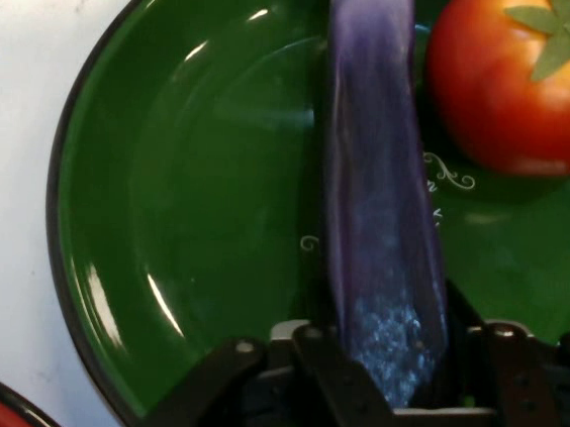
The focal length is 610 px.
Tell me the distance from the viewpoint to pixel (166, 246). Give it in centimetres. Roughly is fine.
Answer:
Approximately 22 centimeters
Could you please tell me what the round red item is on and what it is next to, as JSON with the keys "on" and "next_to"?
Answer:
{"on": "green plate", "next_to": "long purple item"}
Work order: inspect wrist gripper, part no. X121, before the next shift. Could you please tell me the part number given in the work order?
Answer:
X121
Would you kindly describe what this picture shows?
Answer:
A black gripper is at a long purple item that looks like an eggplant, which lies over a dark-rimmed green plate beside a red tomato with a green top.
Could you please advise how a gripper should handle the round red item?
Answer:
Gently, without squeezing hard
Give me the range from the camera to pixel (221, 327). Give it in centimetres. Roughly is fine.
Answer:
Approximately 21 centimeters
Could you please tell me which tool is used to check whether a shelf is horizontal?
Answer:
A spirit level
